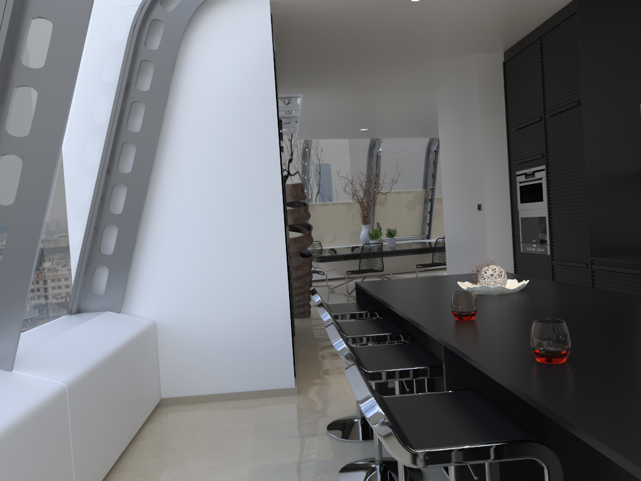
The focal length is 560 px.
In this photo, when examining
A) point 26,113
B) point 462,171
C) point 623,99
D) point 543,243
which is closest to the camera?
point 26,113

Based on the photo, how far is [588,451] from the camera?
1.56 m

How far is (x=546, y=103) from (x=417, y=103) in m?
3.19

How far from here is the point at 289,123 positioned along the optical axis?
10688 millimetres

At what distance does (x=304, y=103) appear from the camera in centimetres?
754

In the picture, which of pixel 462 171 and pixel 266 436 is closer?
pixel 266 436

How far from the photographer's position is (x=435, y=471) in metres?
2.74

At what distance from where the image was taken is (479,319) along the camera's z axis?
2.09m

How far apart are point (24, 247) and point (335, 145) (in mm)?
10069

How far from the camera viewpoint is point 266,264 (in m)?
4.09

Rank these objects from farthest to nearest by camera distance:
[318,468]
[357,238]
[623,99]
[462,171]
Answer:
1. [357,238]
2. [462,171]
3. [623,99]
4. [318,468]

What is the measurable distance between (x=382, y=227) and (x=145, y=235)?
30.9ft

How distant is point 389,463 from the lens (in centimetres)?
273

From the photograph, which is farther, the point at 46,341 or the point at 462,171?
the point at 462,171

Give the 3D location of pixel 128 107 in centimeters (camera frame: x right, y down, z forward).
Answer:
(-136, -94, 391)

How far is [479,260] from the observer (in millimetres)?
6028

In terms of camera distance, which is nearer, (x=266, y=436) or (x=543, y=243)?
(x=266, y=436)

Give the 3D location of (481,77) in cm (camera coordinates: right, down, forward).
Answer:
(166, -168, 572)

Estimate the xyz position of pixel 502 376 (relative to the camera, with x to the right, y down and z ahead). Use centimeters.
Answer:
(44, 33, 134)

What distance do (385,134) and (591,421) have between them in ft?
32.7

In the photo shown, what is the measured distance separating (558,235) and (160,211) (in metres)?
3.36

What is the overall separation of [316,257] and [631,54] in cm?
526

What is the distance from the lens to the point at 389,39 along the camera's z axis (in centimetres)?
510
